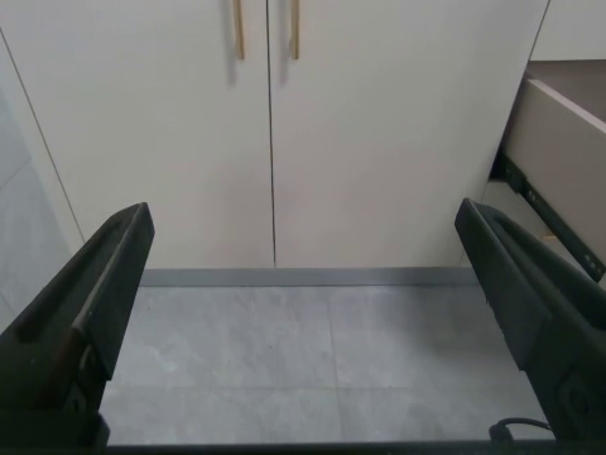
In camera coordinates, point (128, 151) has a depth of 29 in.
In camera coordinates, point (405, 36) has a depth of 25 in.
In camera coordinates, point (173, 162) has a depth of 29 in.
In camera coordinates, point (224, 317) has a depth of 38 in.
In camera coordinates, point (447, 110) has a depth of 28 in.
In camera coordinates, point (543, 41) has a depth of 26 in.
